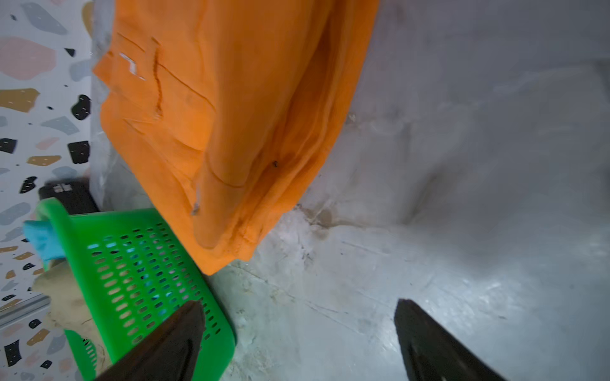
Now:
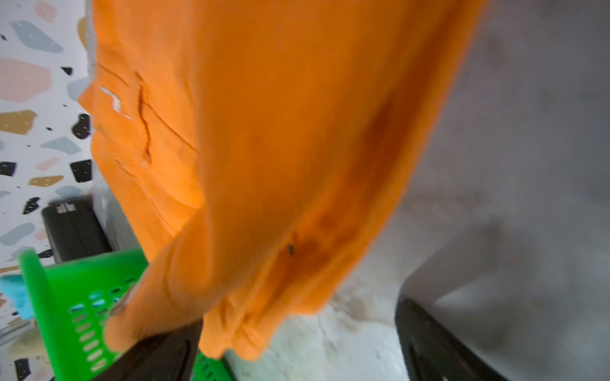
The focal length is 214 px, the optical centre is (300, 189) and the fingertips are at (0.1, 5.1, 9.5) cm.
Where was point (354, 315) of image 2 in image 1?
[323, 224]
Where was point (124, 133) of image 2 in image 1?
[138, 93]
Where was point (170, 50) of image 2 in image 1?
[185, 13]
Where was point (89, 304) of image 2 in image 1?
[105, 248]
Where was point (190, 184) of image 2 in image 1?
[196, 128]
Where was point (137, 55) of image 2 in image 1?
[153, 23]
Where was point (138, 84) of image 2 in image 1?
[155, 47]
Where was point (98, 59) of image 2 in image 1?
[116, 30]
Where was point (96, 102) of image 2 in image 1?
[115, 66]
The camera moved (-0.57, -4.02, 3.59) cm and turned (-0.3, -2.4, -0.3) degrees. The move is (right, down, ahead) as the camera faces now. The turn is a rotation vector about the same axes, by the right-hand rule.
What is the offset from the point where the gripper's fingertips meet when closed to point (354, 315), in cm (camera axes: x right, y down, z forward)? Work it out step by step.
In image 1: (323, 224)
Lens distortion: small
Corrected for the turn = (323, 224) rotated by (0.3, 2.4, 0.3) degrees = (332, 223)
Shift in y = 223 − 315 = -92 px
Pixels from centre = 223 − 189 = 34 px
Depth = (focal length × move down − pixels from centre × move ahead) ÷ shift = (214 × (-4.02) − 34 × 3.59) ÷ (-92) = (-860.28 − 122.06) ÷ (-92) = -982.34 ÷ (-92) = 10.7 cm
Right of the camera ≈ 2.7 cm
Down from the camera ≈ 5.9 cm
From the fingertips = (right, down, depth) − fingertips = (2.7, 5.9, 10.7) − (0.1, 5.1, 9.5) = (2.6, 0.8, 1.2) cm
If I closed now, would that point be between the fingertips? maybe
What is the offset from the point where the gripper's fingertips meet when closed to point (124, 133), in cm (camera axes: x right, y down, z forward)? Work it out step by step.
In image 1: (138, 93)
Lens distortion: small, but non-square pixels can throw off triangulation
Depth by eye ≈ 14.4 cm
Right of the camera ≈ -11.9 cm
Down from the camera ≈ -3.5 cm
From the fingertips = (right, down, depth) − fingertips = (-11.9, -3.5, 14.4) − (0.1, 5.1, 9.5) = (-12.0, -8.6, 4.9) cm
If I closed now, would that point be between the fingertips? no
